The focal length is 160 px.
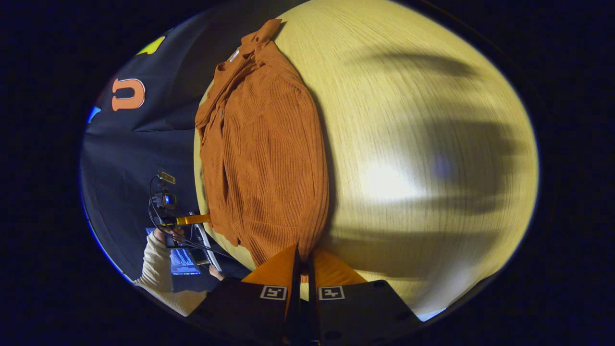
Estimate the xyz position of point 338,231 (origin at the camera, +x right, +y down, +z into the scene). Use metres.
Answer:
(0.025, 0.052, 0.120)

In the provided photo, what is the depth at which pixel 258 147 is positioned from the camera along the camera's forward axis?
17.6 centimetres

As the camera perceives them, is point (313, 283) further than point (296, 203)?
No

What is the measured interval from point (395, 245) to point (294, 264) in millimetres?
75

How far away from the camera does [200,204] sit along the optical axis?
584mm

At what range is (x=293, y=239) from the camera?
138mm

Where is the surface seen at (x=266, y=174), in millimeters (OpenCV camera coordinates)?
(-47, -3, 169)

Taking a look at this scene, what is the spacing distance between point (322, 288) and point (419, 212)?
7.7 cm

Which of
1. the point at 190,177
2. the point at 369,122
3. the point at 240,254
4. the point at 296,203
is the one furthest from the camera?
the point at 190,177

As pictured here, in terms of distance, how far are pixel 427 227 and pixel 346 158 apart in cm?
8.2

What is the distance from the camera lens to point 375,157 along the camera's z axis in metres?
0.10

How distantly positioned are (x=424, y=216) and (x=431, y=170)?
0.03 meters

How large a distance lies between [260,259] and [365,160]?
0.18 meters

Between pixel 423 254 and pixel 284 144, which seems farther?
pixel 284 144

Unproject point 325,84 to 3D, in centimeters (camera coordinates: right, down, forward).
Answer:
(1.6, -9.7, 11.8)

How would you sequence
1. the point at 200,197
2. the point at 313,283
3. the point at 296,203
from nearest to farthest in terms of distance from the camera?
the point at 313,283 → the point at 296,203 → the point at 200,197

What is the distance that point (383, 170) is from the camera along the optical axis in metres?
0.09

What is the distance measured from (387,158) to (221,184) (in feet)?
0.92

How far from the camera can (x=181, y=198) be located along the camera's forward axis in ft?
3.16

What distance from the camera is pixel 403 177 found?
3.35 inches

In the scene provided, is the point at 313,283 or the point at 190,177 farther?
the point at 190,177

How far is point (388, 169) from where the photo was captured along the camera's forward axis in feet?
0.30

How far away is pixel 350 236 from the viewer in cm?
11.3
